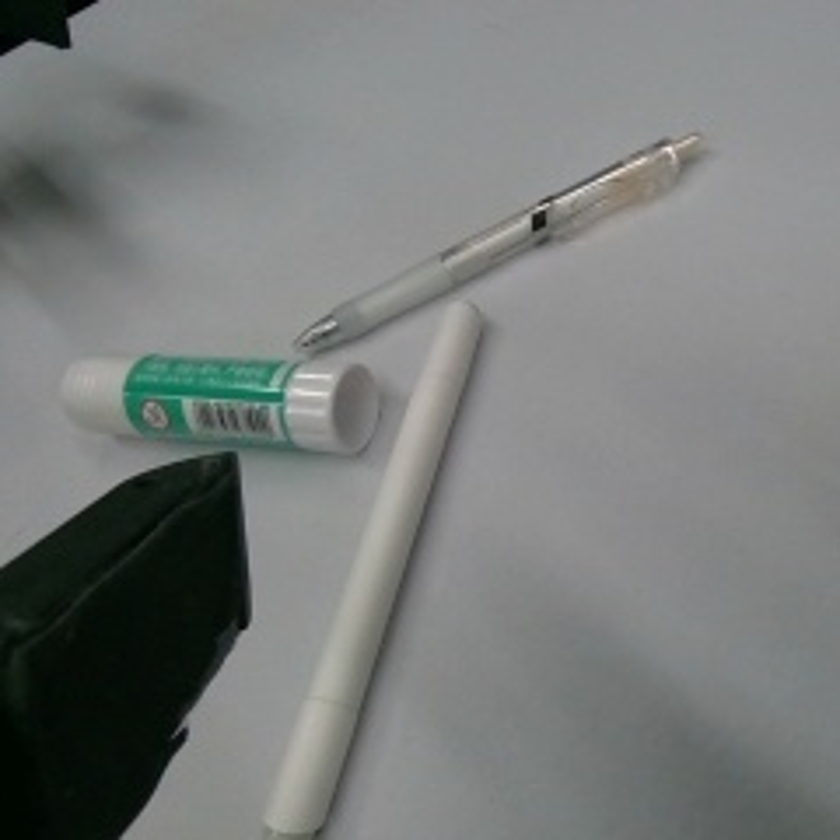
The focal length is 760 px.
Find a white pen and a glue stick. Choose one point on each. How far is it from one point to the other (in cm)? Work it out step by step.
White pen: at (638, 180), depth ≈ 24.6 cm
Glue stick: at (215, 400), depth ≈ 21.0 cm
Gap in the image plane ≈ 14.2 cm
Depth gap = 24.6 − 21.0 = 3.6 cm
Distance = √(gap in the image plane² + depth gap²) = √(14.2² + 3.6²) = 14.6 cm
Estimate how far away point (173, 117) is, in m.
0.37
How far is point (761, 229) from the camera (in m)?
0.23
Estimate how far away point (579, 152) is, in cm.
27.1
